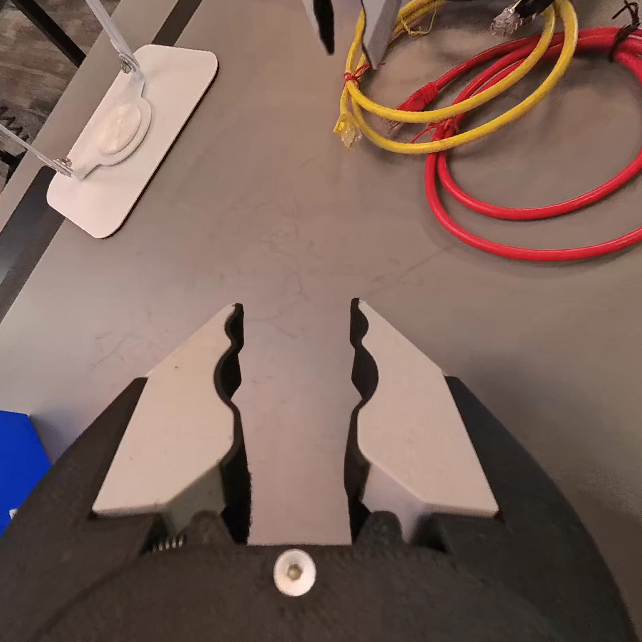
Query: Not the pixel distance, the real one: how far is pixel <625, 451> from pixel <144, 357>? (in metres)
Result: Approximately 0.309 metres.
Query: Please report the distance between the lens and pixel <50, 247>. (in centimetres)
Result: Somewhere near 37.0 centimetres.
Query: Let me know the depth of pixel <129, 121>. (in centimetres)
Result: I'd estimate 36.4 centimetres.
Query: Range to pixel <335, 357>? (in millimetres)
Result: 216 millimetres or so.
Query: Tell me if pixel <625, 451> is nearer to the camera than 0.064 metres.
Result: No
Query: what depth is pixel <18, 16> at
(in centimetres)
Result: Roughly 274.5 centimetres.
